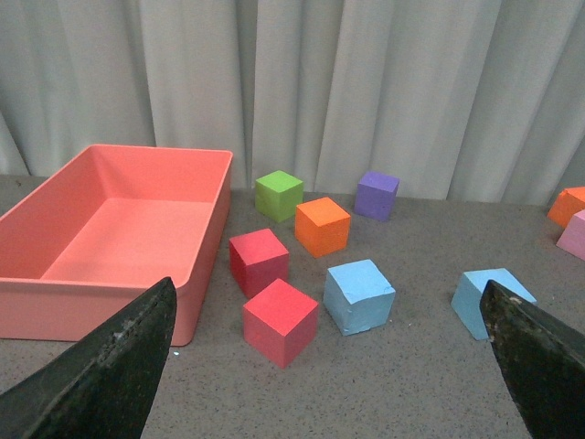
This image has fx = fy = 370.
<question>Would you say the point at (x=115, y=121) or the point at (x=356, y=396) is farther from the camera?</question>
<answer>point at (x=115, y=121)</answer>
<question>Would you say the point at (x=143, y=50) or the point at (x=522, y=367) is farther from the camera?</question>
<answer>point at (x=143, y=50)</answer>
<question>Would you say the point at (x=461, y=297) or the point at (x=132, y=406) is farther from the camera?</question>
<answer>point at (x=461, y=297)</answer>
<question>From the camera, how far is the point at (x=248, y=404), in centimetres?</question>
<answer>35.9</answer>
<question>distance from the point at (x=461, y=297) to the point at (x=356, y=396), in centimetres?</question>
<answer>19.3</answer>
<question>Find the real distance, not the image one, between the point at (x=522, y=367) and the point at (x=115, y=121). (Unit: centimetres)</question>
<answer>71.6</answer>
